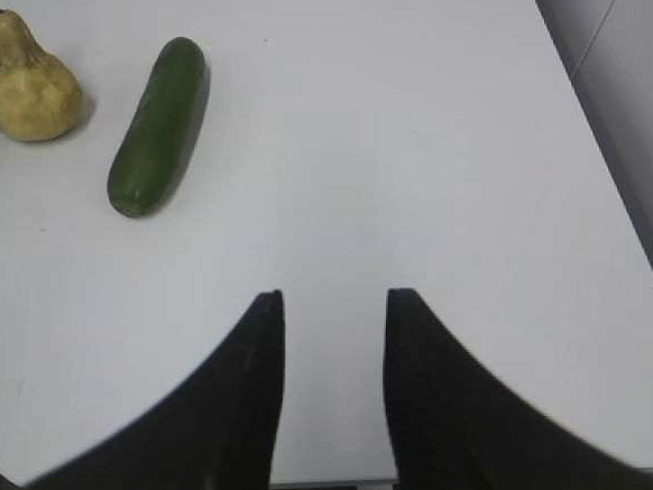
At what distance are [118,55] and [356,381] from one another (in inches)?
14.05

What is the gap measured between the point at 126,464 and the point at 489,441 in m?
0.04

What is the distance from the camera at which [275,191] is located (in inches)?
16.37

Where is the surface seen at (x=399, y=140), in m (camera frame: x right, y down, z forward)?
(0.061, -0.086, 0.449)

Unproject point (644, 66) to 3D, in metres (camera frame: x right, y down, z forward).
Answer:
(0.274, -0.154, 0.464)

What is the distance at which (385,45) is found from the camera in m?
0.51

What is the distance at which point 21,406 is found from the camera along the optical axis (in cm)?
32.5

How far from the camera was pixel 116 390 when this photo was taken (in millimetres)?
332

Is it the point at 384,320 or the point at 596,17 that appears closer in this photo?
the point at 384,320

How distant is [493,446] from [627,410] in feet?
1.06

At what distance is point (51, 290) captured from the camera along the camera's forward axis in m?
0.36

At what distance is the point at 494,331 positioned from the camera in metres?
0.36

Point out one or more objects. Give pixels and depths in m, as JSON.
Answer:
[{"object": "pear", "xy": [25, 84], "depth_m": 0.385}]

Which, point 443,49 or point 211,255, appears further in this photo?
point 443,49

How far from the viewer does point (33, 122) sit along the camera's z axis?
1.302ft

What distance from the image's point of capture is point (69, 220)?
395mm

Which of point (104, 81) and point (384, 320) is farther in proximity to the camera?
point (104, 81)

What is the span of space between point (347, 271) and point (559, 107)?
0.26 m
